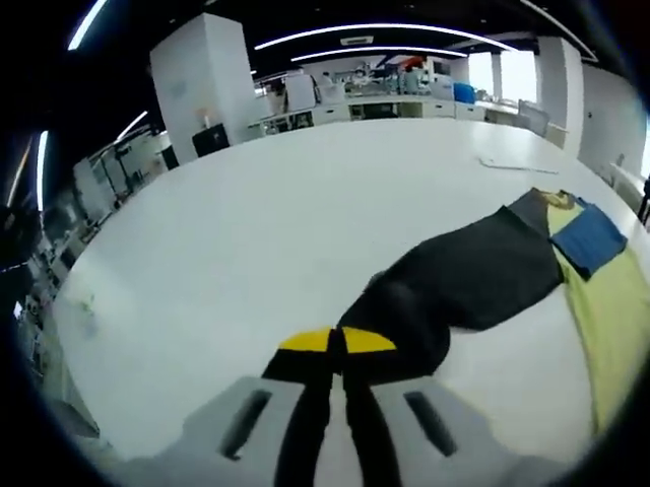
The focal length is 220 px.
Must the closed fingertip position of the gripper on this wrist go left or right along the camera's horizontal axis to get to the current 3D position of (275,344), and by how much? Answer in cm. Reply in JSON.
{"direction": "left", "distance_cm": 4.8}

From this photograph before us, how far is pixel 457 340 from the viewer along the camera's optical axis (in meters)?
0.14

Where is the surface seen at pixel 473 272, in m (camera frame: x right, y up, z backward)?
(0.136, -0.033, -0.175)

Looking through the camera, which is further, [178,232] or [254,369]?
[178,232]

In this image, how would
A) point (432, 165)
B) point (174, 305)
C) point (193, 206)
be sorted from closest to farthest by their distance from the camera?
point (174, 305) < point (432, 165) < point (193, 206)

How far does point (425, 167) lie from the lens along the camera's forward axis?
38.2cm

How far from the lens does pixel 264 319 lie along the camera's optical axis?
0.18 metres

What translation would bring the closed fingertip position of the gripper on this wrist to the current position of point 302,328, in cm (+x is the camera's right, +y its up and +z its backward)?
(-2.5, -2.7, -4.9)

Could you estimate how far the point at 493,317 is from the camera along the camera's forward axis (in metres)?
0.14

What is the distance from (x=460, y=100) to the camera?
191.7cm

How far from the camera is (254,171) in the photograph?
52.9 centimetres

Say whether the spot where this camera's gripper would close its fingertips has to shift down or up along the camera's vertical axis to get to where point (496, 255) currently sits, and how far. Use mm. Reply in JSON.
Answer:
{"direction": "up", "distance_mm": 32}

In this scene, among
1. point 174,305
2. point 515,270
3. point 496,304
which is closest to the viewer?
point 496,304

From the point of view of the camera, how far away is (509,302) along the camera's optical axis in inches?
5.57

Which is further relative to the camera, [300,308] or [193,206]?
[193,206]

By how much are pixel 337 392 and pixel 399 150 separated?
0.51 metres

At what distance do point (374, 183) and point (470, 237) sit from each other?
0.19 metres

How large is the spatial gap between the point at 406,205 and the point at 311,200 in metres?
0.15

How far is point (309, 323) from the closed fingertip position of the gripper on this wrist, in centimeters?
6.0

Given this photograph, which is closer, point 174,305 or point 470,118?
point 174,305

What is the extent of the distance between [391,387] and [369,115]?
3.43 meters

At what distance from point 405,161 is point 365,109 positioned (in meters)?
2.99

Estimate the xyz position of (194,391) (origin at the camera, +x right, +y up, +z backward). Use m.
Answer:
(-0.127, -0.139, -0.125)

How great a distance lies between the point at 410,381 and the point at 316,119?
235.6 cm

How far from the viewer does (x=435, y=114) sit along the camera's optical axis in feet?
6.09

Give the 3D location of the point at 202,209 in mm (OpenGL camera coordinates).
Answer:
(-293, 64, -410)

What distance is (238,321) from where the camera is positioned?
186mm
